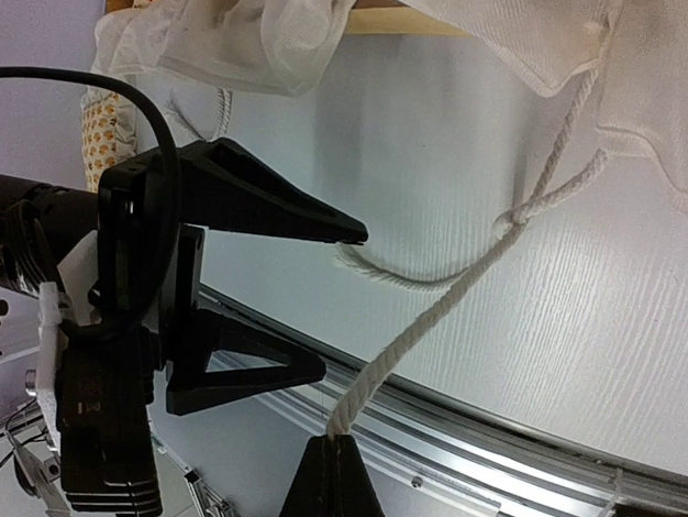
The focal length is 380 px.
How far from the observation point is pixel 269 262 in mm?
380

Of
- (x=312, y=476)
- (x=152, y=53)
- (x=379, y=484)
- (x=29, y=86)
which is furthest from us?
(x=29, y=86)

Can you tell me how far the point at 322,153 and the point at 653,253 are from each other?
0.837ft

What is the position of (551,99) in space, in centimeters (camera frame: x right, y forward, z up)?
(12.5, 19.0, 9.5)

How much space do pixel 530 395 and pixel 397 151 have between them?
0.21 metres

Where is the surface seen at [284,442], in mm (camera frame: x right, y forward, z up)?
(-77, 445, -238)

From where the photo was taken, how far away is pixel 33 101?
477mm

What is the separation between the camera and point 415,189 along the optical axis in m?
0.26

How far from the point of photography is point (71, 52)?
512mm

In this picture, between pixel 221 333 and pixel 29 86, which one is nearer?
pixel 221 333

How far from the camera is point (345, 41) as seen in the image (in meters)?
0.26

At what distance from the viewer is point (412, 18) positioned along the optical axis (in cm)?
14.9

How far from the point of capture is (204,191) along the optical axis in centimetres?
12.3

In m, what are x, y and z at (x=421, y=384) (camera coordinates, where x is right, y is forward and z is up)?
(0.066, 0.307, -0.107)

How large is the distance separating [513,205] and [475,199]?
27 mm

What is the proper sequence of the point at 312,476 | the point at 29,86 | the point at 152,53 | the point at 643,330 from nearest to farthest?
1. the point at 312,476
2. the point at 643,330
3. the point at 152,53
4. the point at 29,86

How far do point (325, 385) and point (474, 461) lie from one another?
162mm

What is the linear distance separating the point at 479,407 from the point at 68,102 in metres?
0.79

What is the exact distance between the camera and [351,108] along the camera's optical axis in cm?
27.6

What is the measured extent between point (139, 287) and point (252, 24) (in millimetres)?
159

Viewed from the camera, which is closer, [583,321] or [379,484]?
[583,321]

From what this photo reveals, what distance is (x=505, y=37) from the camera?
0.10 m

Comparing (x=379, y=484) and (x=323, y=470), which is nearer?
(x=323, y=470)
